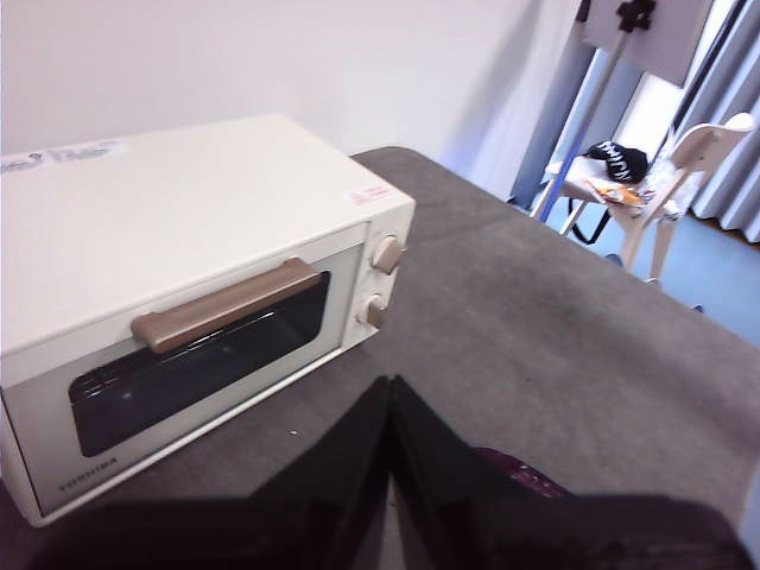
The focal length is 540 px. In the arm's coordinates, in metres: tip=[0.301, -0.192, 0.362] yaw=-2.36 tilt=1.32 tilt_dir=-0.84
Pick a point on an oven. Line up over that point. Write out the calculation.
Oven: pixel (191, 238)
Spot straight below the gripper: below the picture
Error right in the picture: about -0.123 m
Error up in the picture: about 0.258 m
Picture right, in the arm's axes = (cos(yaw), sin(yaw)) = (cos(-2.36), sin(-2.36)) = (-0.710, -0.704)
Picture up, in the arm's axes = (-sin(yaw), cos(yaw)) = (0.704, -0.710)
Move = error right * picture right + error up * picture up = -0.123 * (-0.710, -0.704) + 0.258 * (0.704, -0.710) = (0.269, -0.097) m
Goal = tip + move = (0.301, -0.192) + (0.269, -0.097) = (0.570, -0.289) m
Length of the move = sqrt(0.269^2 + (-0.097)^2) = 0.286 m
Lined up before the move (within 0.02 m)? 0.286 >= 0.02, so no
